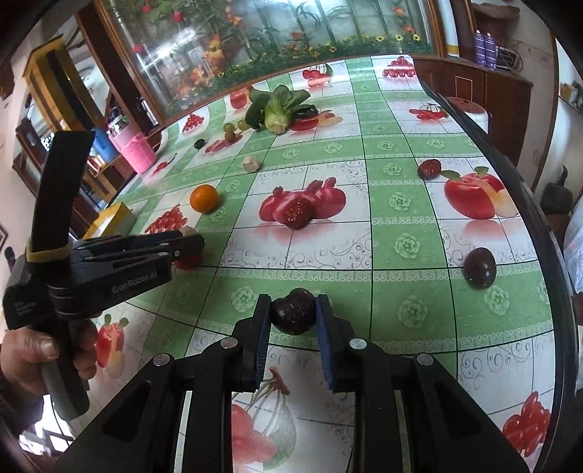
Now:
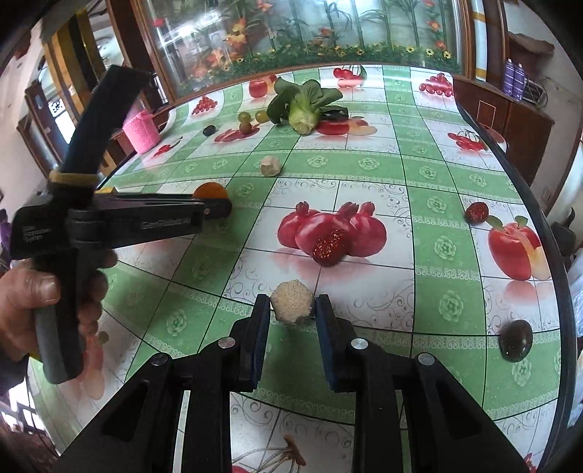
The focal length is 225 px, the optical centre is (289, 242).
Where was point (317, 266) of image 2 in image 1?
[289, 230]
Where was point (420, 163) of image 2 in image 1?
[379, 139]
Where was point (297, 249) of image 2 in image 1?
[274, 221]
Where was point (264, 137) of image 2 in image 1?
[246, 142]
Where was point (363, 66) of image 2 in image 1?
[329, 64]
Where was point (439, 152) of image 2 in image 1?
[399, 127]
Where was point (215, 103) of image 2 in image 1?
[202, 118]
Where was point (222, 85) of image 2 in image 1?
[207, 101]
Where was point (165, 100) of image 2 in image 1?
[155, 122]
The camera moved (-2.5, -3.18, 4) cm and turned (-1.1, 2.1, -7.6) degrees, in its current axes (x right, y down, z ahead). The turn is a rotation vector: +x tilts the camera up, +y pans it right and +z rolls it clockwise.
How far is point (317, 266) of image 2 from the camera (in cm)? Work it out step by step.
Match in image 1: (289, 230)
Lens distortion: small
With the camera's turn undone = (289, 230) rotated by (1.1, -2.1, 7.6) degrees = (283, 225)
Disparity in y = 225 − 266 = -41 px
Pixels from centre = 225 − 242 = -17 px
Depth = (focal length × move down − pixels from centre × move ahead) / disparity = (225 × (-3.18) − (-17) × 4) / (-41) = (-715.5 − (-68)) / (-41) = -647.5 / (-41) = 15.8 cm
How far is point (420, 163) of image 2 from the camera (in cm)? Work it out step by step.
Match in image 1: (379, 139)
Lens distortion: too large to triangulate
Depth by eye ≈ 21.0 cm
